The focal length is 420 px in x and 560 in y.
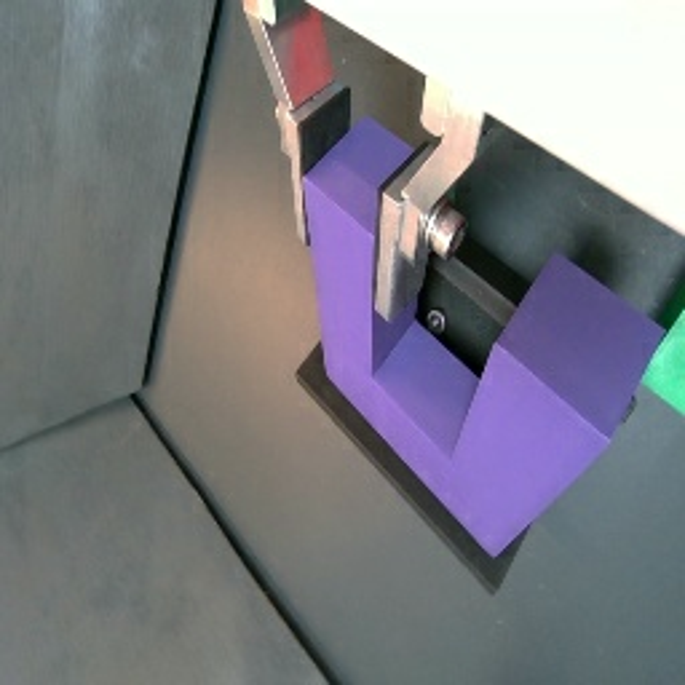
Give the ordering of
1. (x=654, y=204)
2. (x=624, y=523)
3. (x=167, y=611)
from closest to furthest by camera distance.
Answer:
1. (x=654, y=204)
2. (x=624, y=523)
3. (x=167, y=611)

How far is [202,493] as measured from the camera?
0.341 meters

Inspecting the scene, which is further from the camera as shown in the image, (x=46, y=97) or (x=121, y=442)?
(x=121, y=442)

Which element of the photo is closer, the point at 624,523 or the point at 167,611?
the point at 624,523

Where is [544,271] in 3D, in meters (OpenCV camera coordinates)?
(0.057, -0.014, 0.114)

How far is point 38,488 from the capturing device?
1.140ft

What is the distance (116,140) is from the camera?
276 mm

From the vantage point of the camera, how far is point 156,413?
1.185 ft

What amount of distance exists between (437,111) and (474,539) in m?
0.138

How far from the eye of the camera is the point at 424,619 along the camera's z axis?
0.240 m

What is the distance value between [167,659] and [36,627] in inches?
4.21

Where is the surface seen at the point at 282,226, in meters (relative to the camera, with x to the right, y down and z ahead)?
(-0.032, -0.054, 0.258)

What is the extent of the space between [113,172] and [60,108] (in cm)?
4.0

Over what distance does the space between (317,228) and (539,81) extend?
0.089 metres

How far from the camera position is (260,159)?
0.259 m

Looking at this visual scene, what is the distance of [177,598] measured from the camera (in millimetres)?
306

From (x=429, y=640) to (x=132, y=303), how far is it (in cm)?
27.4

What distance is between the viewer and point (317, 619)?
288 mm

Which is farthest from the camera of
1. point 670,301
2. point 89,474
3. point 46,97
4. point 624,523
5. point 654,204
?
point 89,474

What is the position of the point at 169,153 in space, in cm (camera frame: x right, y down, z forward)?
(-11.3, -9.6, 28.4)

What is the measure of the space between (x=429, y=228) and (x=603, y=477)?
134 millimetres

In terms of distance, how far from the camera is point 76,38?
251 mm
